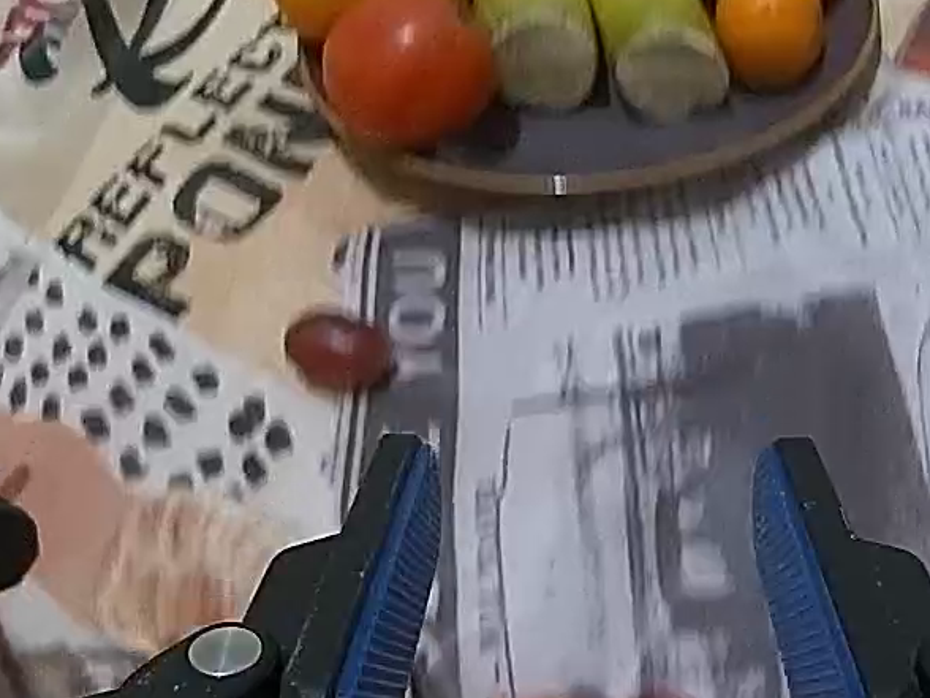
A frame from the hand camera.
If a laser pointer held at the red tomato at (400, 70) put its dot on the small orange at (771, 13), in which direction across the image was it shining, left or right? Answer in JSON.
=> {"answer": "right"}
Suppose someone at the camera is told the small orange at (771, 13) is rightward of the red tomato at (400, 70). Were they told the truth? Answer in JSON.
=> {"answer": "yes"}
